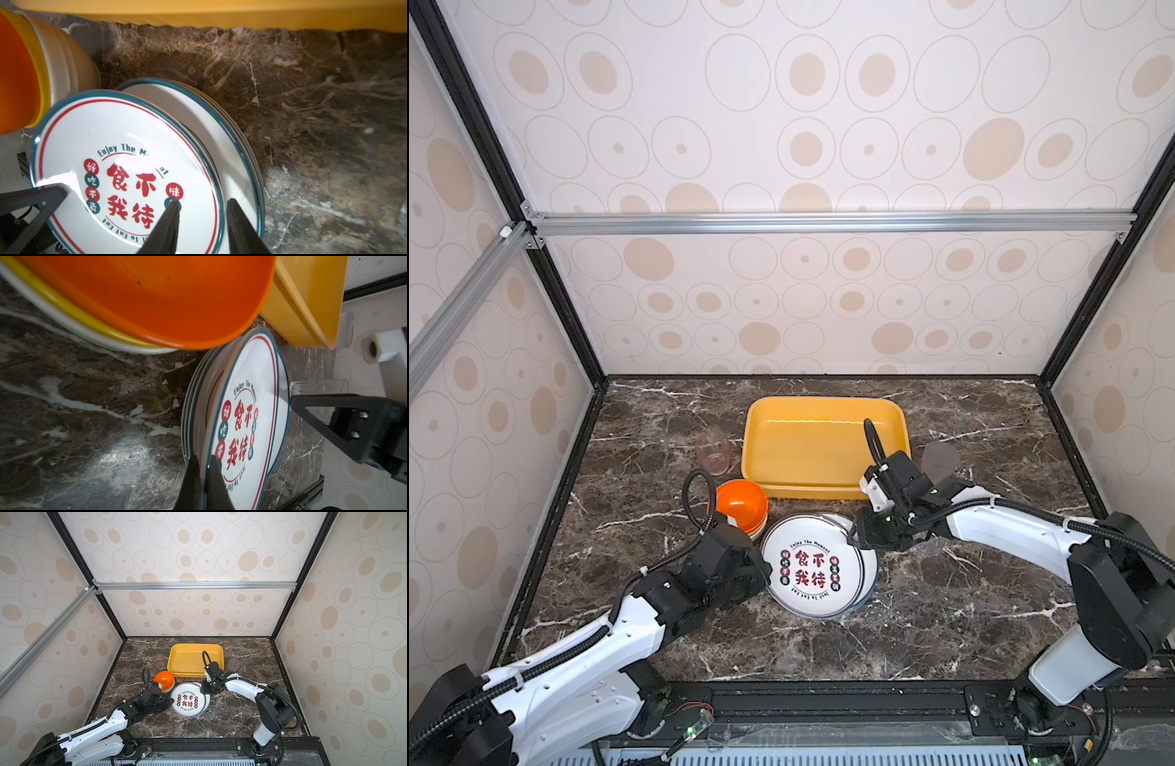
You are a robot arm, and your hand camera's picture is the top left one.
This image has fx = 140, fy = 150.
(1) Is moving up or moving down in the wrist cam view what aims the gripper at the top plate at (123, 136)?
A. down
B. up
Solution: B.
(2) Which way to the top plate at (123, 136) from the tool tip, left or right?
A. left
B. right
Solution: A.
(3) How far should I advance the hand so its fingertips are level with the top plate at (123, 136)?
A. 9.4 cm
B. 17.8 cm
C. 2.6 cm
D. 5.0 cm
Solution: D.
